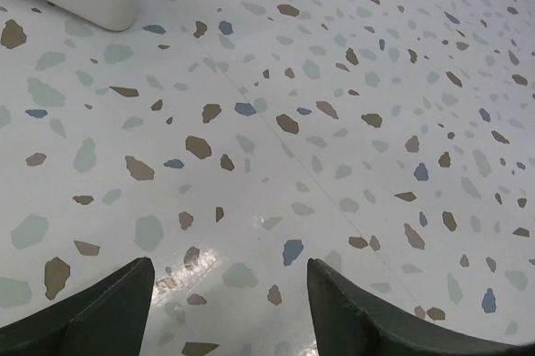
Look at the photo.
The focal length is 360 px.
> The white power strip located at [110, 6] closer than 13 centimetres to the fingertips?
no
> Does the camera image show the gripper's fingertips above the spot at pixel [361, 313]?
yes
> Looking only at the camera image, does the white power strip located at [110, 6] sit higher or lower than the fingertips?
higher
